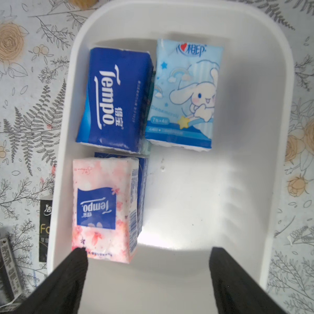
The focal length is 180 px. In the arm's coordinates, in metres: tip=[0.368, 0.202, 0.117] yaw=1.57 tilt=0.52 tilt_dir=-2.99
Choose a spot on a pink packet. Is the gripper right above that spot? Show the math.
Pink packet: at (103, 209)
Going straight down, the gripper lands at: (157, 211)
Gap right in the picture ≈ -0.038 m
Gap up in the picture ≈ 0.015 m
Picture right, in the arm's axes = (cos(yaw), sin(yaw)) = (cos(1.57), sin(1.57)) = (0.001, 1.000)
Picture up, in the arm's axes = (-sin(yaw), cos(yaw)) = (-1.000, 0.001)
Move = gap right * picture right + gap up * picture up = -0.038 * (0.001, 1.000) + 0.015 * (-1.000, 0.001) = (-0.015, -0.038) m
Goal = tip + move = (0.368, 0.202) + (-0.015, -0.038) = (0.353, 0.164) m
Distance to move = sqrt((-0.015)^2 + (-0.038)^2) = 0.041 m
Lined up (within 0.02 m)? 0.041 >= 0.02, so no
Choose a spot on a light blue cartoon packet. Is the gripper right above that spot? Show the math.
Light blue cartoon packet: at (185, 94)
Going straight down, the gripper lands at: (157, 211)
Gap right in the picture ≈ 0.023 m
Gap up in the picture ≈ 0.095 m
Picture right, in the arm's axes = (cos(yaw), sin(yaw)) = (cos(1.57), sin(1.57)) = (0.001, 1.000)
Picture up, in the arm's axes = (-sin(yaw), cos(yaw)) = (-1.000, 0.001)
Move = gap right * picture right + gap up * picture up = 0.023 * (0.001, 1.000) + 0.095 * (-1.000, 0.001) = (-0.095, 0.023) m
Goal = tip + move = (0.368, 0.202) + (-0.095, 0.023) = (0.273, 0.225) m
Distance to move = sqrt((-0.095)^2 + 0.023^2) = 0.098 m
Lined up (within 0.02 m)? 0.098 >= 0.02, so no
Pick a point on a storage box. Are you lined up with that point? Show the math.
Storage box: at (280, 136)
Going straight down, the gripper lands at: (157, 211)
Gap right in the picture ≈ 0.089 m
Gap up in the picture ≈ 0.066 m
Picture right, in the arm's axes = (cos(yaw), sin(yaw)) = (cos(1.57), sin(1.57)) = (0.001, 1.000)
Picture up, in the arm's axes = (-sin(yaw), cos(yaw)) = (-1.000, 0.001)
Move = gap right * picture right + gap up * picture up = 0.089 * (0.001, 1.000) + 0.066 * (-1.000, 0.001) = (-0.066, 0.089) m
Goal = tip + move = (0.368, 0.202) + (-0.066, 0.089) = (0.302, 0.291) m
Distance to move = sqrt((-0.066)^2 + 0.089^2) = 0.111 m
Lined up (within 0.02 m)? 0.111 >= 0.02, so no
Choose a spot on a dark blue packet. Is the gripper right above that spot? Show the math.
Dark blue packet: at (114, 97)
Going straight down, the gripper lands at: (157, 211)
Gap right in the picture ≈ -0.029 m
Gap up in the picture ≈ 0.094 m
Picture right, in the arm's axes = (cos(yaw), sin(yaw)) = (cos(1.57), sin(1.57)) = (0.001, 1.000)
Picture up, in the arm's axes = (-sin(yaw), cos(yaw)) = (-1.000, 0.001)
Move = gap right * picture right + gap up * picture up = -0.029 * (0.001, 1.000) + 0.094 * (-1.000, 0.001) = (-0.094, -0.029) m
Goal = tip + move = (0.368, 0.202) + (-0.094, -0.029) = (0.274, 0.173) m
Distance to move = sqrt((-0.094)^2 + (-0.029)^2) = 0.098 m
Lined up (within 0.02 m)? 0.098 >= 0.02, so no
